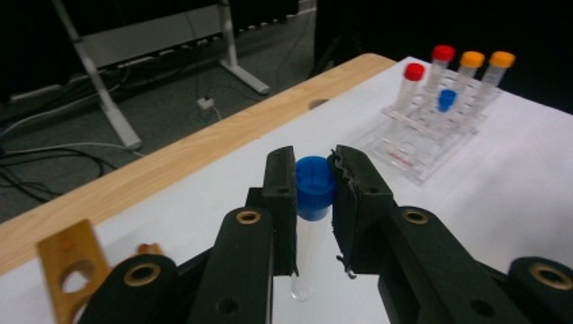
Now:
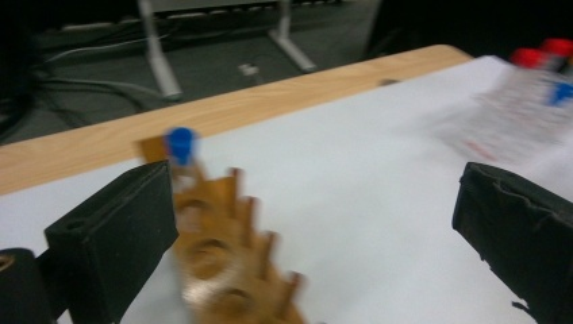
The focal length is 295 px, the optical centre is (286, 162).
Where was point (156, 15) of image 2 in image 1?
[102, 69]
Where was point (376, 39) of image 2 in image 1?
[321, 50]
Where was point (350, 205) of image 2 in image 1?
hidden
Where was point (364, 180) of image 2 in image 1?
hidden
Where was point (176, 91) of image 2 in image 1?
[135, 140]
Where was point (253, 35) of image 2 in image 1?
[205, 68]
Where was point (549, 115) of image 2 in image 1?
[450, 115]
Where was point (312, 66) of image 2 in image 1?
[266, 88]
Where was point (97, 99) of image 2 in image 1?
[57, 164]
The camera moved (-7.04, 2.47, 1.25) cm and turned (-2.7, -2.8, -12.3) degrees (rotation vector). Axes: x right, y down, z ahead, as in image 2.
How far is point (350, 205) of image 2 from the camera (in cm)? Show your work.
Match in image 1: hidden, so can't triangulate
Estimated depth ~ 29.6 cm
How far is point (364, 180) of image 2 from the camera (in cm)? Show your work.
Match in image 1: hidden, so can't triangulate
Estimated depth ~ 32.1 cm
